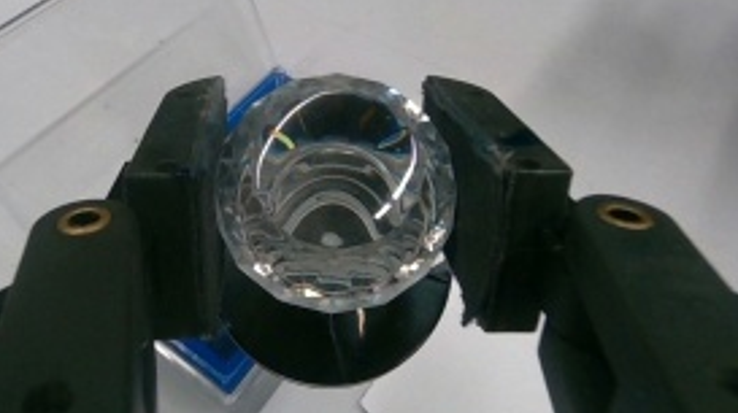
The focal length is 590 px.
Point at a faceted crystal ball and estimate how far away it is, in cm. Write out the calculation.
Position in the image: (336, 171)
Edges: (335, 76), (335, 311)
Span in the image = 311 − 76 = 235 px
Actual span ≈ 3.8 cm
Depth = focal length × actual span ÷ span in the image = 590 × 3.8 ÷ 235 = 9.5 cm
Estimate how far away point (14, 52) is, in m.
0.198
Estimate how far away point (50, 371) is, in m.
0.055
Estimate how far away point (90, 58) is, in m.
0.227
